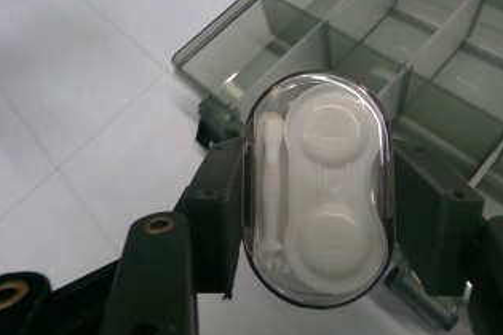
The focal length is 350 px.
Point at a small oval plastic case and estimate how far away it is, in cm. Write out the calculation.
Position in the image: (318, 142)
Edge pixels: (319, 74), (319, 307)
Apparent size = 307 - 74 = 233 px
True size ≈ 5.5 cm
Depth = focal length · true size / apparent size = 350 · 5.5 / 233 = 8.3 cm
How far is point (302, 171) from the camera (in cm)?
8.1
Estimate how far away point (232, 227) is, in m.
0.074
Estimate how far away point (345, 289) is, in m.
0.077
